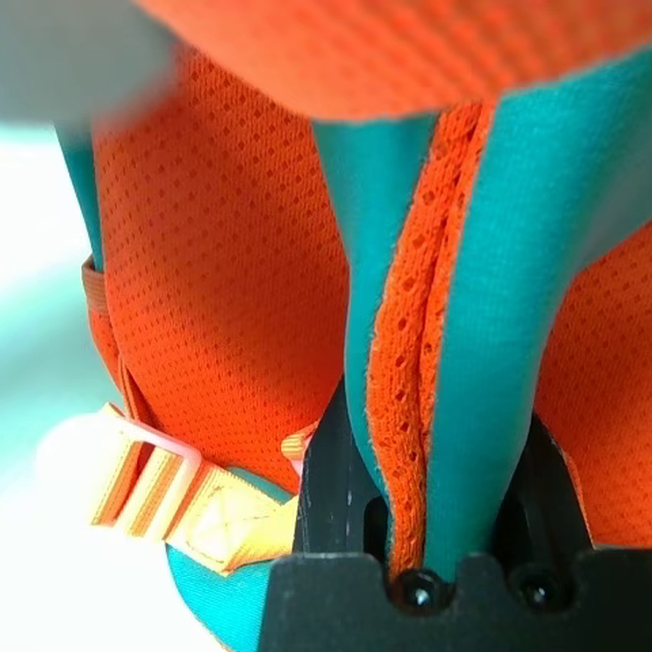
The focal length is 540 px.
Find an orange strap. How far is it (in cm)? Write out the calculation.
Pixel: (171, 496)
Edges: (145, 537), (190, 447)
Span in pixels = sqrt((190 - 145)**2 + (537 - 447)**2) = 101 px
Physical span ~ 2.6 cm
Depth = focal length * physical span / span in pixels = 540 * 2.6 / 101 = 13.9 cm
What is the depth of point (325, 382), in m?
0.122
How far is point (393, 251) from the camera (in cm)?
6.1
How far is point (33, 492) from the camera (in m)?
0.213
